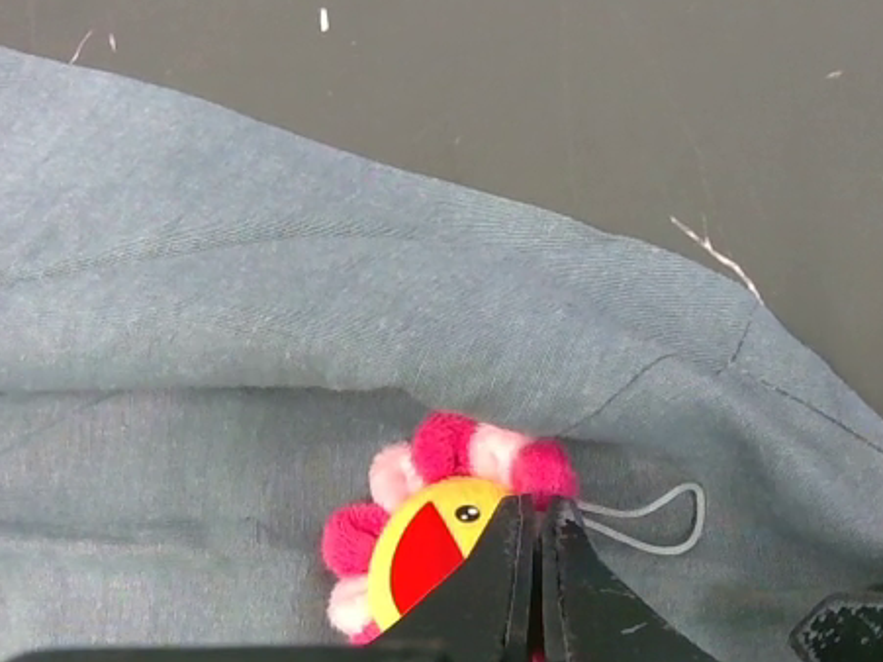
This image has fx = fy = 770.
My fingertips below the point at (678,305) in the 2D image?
yes
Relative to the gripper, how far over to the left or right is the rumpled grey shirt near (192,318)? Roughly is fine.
68 millimetres to the left
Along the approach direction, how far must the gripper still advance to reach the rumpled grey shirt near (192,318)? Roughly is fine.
28 millimetres
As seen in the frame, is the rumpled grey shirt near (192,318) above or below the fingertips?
above
